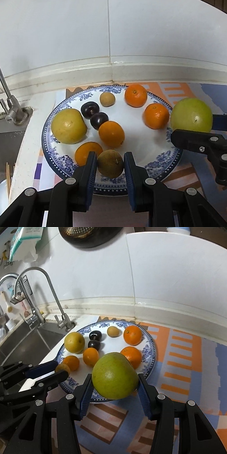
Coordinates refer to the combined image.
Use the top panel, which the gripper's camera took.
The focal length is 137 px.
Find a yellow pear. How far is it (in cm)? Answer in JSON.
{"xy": [69, 126], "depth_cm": 16.6}
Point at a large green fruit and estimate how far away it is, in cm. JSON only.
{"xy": [191, 115], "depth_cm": 11.6}
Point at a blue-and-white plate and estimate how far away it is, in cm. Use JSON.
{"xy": [58, 159], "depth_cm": 16.3}
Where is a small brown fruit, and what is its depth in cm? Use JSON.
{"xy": [107, 99], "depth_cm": 23.9}
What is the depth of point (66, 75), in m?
0.296
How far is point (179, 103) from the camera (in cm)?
12.8
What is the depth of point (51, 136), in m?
0.192
